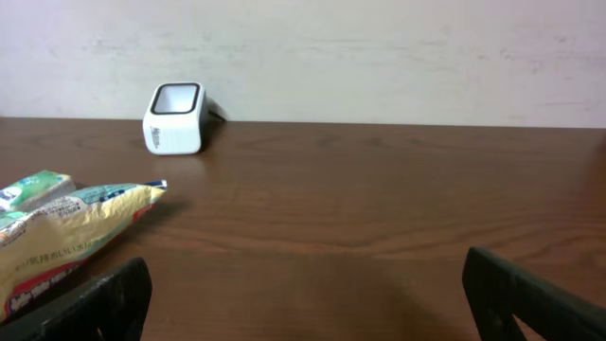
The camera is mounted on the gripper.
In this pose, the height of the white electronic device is 8.4 cm.
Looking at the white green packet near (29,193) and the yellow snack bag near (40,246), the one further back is the white green packet.
